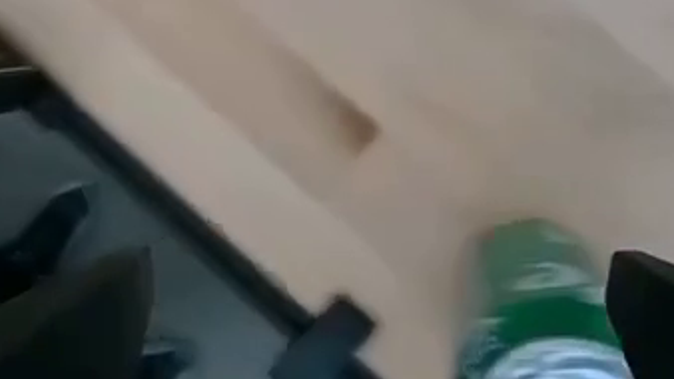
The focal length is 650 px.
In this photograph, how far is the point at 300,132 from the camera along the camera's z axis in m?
0.304

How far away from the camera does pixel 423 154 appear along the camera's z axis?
0.295 metres

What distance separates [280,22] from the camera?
295mm

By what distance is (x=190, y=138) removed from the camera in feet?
1.031

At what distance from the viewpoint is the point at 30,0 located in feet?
1.036

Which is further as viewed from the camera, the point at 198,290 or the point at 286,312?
the point at 198,290

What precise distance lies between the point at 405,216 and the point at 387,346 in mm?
64

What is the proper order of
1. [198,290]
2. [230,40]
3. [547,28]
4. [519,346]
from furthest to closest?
[198,290] → [230,40] → [547,28] → [519,346]

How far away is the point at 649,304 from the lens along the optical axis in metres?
0.097

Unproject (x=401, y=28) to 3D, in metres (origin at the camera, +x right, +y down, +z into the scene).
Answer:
(0.029, -0.072, 0.286)

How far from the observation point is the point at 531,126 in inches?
11.20

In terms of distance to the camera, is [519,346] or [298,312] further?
[298,312]

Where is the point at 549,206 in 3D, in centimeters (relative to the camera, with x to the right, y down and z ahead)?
(9.4, 0.7, 29.0)

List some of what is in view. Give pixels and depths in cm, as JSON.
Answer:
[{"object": "green can", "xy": [543, 362], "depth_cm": 17.8}]

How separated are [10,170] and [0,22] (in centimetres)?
96.8

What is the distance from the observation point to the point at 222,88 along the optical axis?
0.306 metres

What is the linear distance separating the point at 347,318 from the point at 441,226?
0.206 ft

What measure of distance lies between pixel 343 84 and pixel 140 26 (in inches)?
4.09
